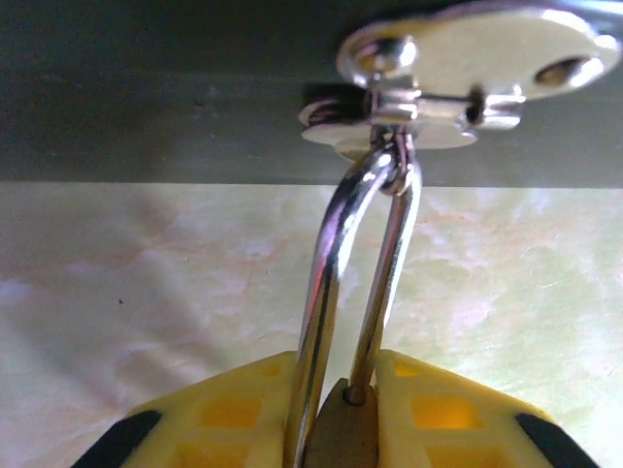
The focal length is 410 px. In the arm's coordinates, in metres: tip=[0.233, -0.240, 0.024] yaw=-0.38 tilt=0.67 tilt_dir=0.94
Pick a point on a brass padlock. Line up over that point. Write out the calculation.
Brass padlock: pixel (346, 438)
Going straight down, the gripper lands at: (325, 338)
Error right in the image ~ -0.001 m
Error up in the image ~ -0.012 m
Image right, in the arm's axes = (cos(yaw), sin(yaw)) = (cos(-0.38), sin(-0.38)) = (0.929, -0.371)
Image up, in the arm's axes = (-sin(yaw), cos(yaw)) = (0.371, 0.929)
Move = error right * image right + error up * image up = -0.001 * (0.929, -0.371) + (-0.012) * (0.371, 0.929) = (-0.005, -0.011) m
Goal = tip + move = (0.233, -0.240) + (-0.005, -0.011) = (0.228, -0.251) m
Distance to move = sqrt((-0.005)**2 + (-0.011)**2) = 0.012 m
Lined up before the move (within 0.02 m)? 0.012 < 0.02, so yes
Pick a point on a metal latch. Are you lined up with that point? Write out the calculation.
Metal latch: pixel (474, 59)
Going straight down, the gripper lands at: (325, 338)
Error right in the image ~ 0.004 m
Error up in the image ~ 0.041 m
Image right, in the arm's axes = (cos(yaw), sin(yaw)) = (cos(-0.38), sin(-0.38)) = (0.929, -0.371)
Image up, in the arm's axes = (-sin(yaw), cos(yaw)) = (0.371, 0.929)
Move = error right * image right + error up * image up = 0.004 * (0.929, -0.371) + 0.041 * (0.371, 0.929) = (0.019, 0.037) m
Goal = tip + move = (0.233, -0.240) + (0.019, 0.037) = (0.252, -0.203) m
Distance to move = sqrt(0.019**2 + 0.037**2) = 0.042 m
Lined up (within 0.02 m)? 0.042 >= 0.02, so no
